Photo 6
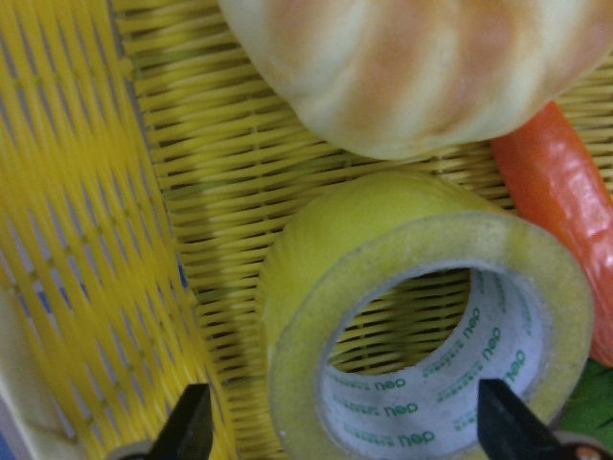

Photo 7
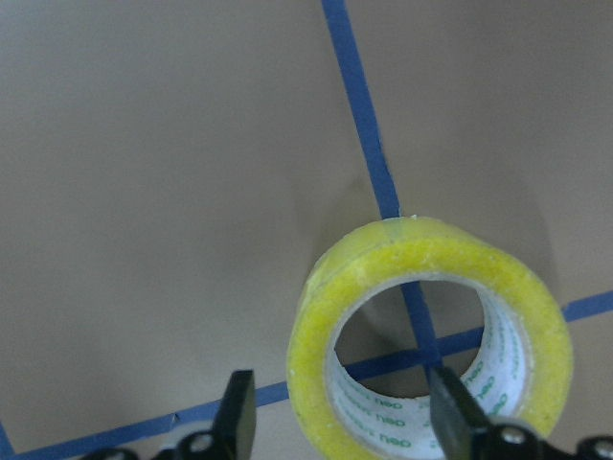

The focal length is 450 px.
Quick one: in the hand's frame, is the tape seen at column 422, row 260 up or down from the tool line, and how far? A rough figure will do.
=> 4 cm up
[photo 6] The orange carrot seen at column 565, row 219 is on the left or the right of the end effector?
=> right
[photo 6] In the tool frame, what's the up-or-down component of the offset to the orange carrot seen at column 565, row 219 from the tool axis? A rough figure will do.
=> 6 cm up
